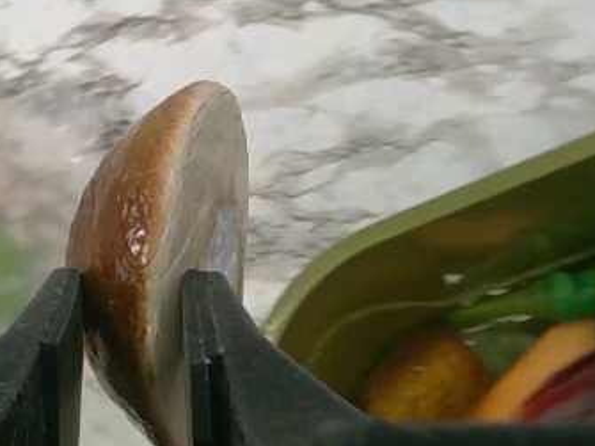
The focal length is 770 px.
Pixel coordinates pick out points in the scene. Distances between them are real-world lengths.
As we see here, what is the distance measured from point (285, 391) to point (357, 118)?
420 millimetres

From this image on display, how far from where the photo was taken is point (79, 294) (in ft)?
0.42

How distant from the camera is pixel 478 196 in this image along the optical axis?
11.39 inches

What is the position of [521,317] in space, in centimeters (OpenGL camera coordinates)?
(10.3, -4.4, -38.6)

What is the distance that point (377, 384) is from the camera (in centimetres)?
37.2

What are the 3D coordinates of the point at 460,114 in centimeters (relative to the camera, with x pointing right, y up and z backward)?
(9.6, 6.6, -48.0)

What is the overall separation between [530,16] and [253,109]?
0.589 feet

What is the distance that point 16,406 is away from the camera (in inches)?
3.09

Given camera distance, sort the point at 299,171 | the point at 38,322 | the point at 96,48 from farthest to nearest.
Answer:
the point at 96,48 > the point at 299,171 > the point at 38,322

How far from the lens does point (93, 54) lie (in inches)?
22.39

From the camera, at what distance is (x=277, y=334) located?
292 millimetres

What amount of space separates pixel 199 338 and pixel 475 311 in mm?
294

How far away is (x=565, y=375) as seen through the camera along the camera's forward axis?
1.241ft

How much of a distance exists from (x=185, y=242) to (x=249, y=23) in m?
0.42

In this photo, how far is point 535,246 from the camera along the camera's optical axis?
0.35 meters

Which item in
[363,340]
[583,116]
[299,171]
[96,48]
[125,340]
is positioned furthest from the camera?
[96,48]

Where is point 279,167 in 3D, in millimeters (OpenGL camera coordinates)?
(-13, 36, -500)

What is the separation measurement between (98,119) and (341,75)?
179 mm

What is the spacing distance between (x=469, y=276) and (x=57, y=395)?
281 millimetres

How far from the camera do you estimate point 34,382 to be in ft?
0.29

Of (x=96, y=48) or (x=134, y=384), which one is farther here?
(x=96, y=48)

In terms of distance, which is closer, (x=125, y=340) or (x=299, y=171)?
(x=125, y=340)

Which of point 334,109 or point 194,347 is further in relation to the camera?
point 334,109
